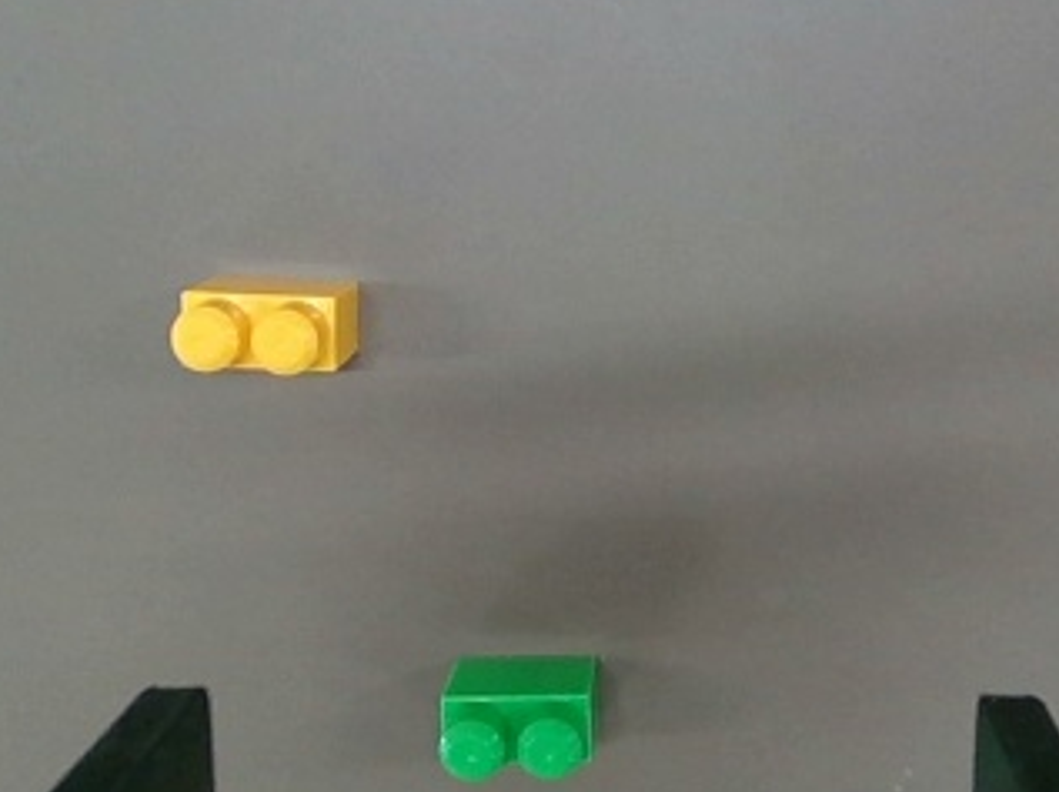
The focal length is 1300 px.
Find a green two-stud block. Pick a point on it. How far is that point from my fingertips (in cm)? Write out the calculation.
Where the fingertips would meet: pixel (600, 724), depth ≈ 16.4 cm
Green two-stud block: pixel (512, 706), depth ≈ 53.6 cm
Forward = object depth − fingertip depth = 53.6 − 16.4 = 37.2 cm
Right of the fingertips ≈ -6.0 cm
Down from the fingertips ≈ 13.4 cm
Distance = √(forward² + right² + down²) = √(37.2² + (-6.0)² + 13.4²) = 40.0 cm
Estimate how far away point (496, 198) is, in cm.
54.6
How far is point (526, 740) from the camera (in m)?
0.524
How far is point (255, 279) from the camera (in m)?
0.551
